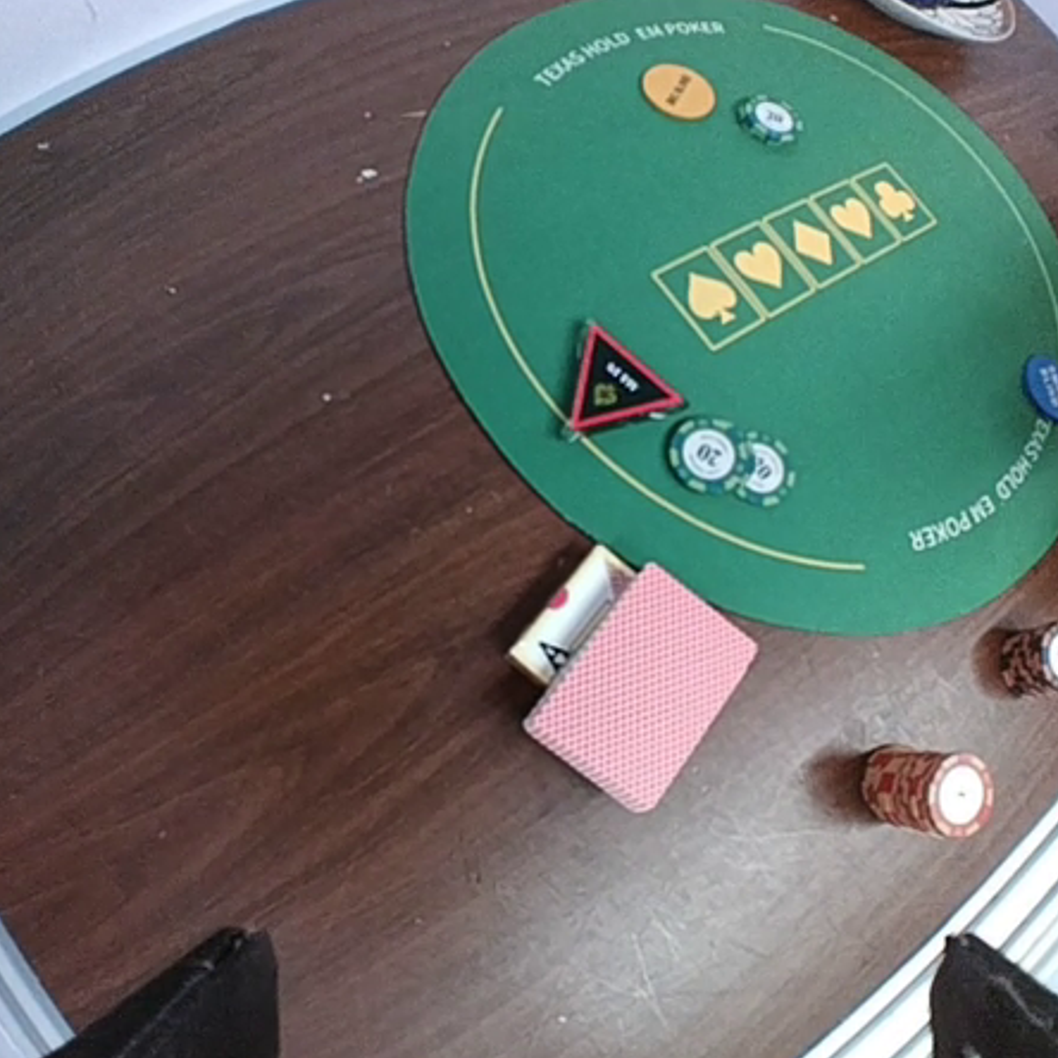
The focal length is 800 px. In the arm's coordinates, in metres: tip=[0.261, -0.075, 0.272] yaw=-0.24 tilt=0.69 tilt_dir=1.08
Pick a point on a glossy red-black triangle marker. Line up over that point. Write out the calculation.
Glossy red-black triangle marker: at (620, 389)
Going straight down, the gripper lands at: (479, 830)
Offset right in the image ~ 0.062 m
Offset up in the image ~ 0.213 m
Image right, in the arm's axes = (cos(yaw), sin(yaw)) = (cos(-0.24), sin(-0.24)) = (0.971, -0.238)
Image up, in the arm's axes = (-sin(yaw), cos(yaw)) = (0.238, 0.971)
Move = offset right * image right + offset up * image up = 0.062 * (0.971, -0.238) + 0.213 * (0.238, 0.971) = (0.111, 0.192) m
Goal = tip + move = (0.261, -0.075) + (0.111, 0.192) = (0.372, 0.117) m
Distance to move = sqrt(0.111**2 + 0.192**2) = 0.222 m
Lined up already (within 0.02 m)? 0.222 >= 0.02, so no
